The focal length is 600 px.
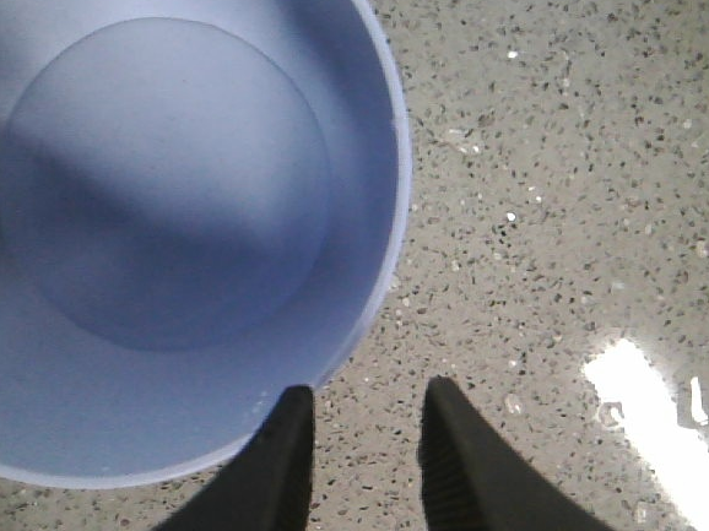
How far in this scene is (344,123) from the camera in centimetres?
18.1

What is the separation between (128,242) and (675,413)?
200 mm

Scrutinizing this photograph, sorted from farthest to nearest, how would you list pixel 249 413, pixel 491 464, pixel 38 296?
pixel 38 296, pixel 249 413, pixel 491 464

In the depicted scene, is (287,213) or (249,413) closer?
(249,413)

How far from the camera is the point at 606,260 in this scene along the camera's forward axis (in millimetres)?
211

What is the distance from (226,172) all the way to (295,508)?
0.139 metres

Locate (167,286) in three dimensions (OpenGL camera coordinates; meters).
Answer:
(-0.063, -0.007, -0.205)

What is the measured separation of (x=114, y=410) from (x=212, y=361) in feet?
0.106

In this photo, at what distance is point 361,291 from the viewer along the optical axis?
5.90 inches

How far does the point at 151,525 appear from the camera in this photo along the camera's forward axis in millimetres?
218

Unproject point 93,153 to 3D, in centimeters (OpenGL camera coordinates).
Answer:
(-8.7, 3.7, -20.6)

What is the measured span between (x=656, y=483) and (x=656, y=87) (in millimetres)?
140

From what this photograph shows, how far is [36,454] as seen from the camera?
0.487 ft

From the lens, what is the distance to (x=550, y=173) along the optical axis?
21.1cm

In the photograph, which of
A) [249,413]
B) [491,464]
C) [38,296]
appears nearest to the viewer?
[491,464]

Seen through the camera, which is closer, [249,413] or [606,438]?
[249,413]

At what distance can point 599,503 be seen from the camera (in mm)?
214

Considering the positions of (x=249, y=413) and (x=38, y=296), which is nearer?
(x=249, y=413)

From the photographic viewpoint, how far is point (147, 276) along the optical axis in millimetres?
205

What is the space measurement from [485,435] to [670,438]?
15.7 centimetres

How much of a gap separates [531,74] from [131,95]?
0.137 meters

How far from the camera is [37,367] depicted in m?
0.178

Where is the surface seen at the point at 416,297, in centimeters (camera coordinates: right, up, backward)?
(2.2, -1.1, -21.4)
